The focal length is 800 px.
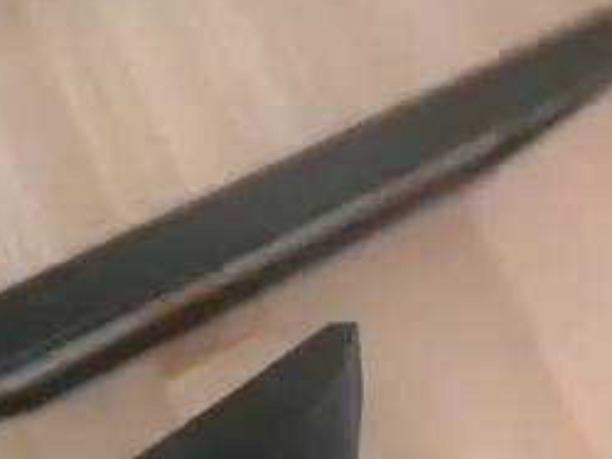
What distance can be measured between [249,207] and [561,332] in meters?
0.211

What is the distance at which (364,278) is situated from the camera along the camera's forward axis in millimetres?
327

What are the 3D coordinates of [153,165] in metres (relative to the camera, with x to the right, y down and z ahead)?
(-0.059, -0.026, 0.337)

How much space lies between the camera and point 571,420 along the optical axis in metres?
0.316

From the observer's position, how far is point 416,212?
334mm

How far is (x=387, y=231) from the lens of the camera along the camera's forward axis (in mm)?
332

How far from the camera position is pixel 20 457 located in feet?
1.019

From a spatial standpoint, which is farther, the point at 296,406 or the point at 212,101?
the point at 212,101

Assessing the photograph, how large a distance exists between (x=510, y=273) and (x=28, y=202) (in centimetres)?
19.3

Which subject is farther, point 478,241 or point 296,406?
point 478,241

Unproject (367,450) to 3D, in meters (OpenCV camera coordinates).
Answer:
(0.025, 0.087, 0.313)

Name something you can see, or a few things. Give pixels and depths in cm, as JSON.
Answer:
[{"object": "black frame bar", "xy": [217, 246], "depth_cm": 15.4}]

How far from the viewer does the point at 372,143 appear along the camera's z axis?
160mm

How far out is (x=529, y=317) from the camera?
1.067 ft

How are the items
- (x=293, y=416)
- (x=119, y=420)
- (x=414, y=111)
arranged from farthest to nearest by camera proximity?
(x=119, y=420)
(x=414, y=111)
(x=293, y=416)

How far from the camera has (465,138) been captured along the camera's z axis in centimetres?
16.1

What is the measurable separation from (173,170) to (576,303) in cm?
17.6

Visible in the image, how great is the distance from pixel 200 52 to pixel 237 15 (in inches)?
0.91
